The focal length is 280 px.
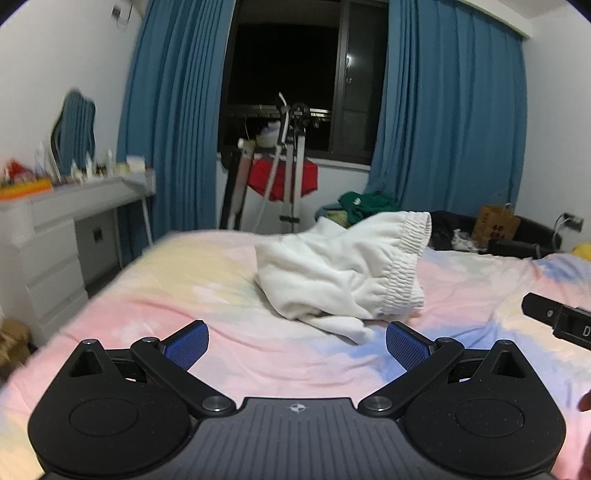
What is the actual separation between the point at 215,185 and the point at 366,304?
1687 mm

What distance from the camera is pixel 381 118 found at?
1.641m

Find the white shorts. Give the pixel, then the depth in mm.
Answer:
(344, 275), 460 mm

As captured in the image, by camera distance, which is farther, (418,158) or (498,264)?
(418,158)

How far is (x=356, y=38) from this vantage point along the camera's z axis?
1.586m

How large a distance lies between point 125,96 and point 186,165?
0.848m

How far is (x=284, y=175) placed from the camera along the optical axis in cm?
147.4

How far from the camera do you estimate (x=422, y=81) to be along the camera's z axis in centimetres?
150.0

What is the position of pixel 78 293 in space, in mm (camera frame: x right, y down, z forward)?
(-1095, 179, 1032)

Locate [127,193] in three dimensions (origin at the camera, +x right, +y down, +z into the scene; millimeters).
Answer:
(-1048, -390, 1411)

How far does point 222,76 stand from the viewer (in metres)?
1.631

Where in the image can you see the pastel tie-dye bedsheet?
(177, 295)

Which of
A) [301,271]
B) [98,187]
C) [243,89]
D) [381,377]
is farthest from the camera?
[243,89]

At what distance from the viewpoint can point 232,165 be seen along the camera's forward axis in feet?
3.601

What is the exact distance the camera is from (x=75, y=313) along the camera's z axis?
3.267ft

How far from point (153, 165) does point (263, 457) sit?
2.151m

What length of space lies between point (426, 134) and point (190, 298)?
6.111 feet

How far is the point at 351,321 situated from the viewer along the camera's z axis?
0.435m

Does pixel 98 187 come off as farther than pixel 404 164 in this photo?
No
